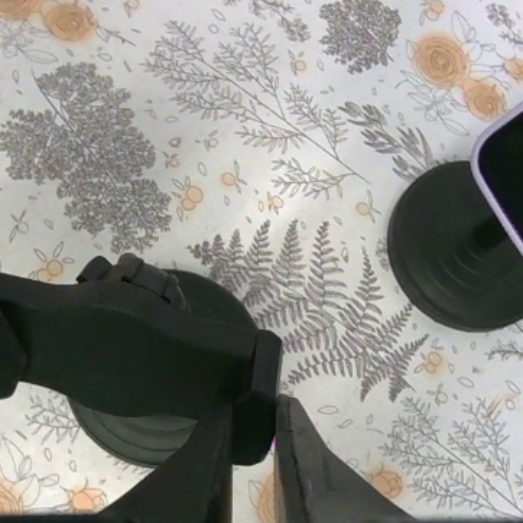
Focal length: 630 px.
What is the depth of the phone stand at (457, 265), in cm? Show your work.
True size ≈ 10.5 cm
Opposite edges: (410, 185), (495, 328)
Size in the image = √((495 - 410)² + (328 - 185)²) = 166 px
Depth = focal length · true size / size in the image = 630 · 10.5 / 166 = 39.8 cm
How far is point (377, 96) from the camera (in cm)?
42.0
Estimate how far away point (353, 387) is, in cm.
38.1
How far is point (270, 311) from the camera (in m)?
0.383
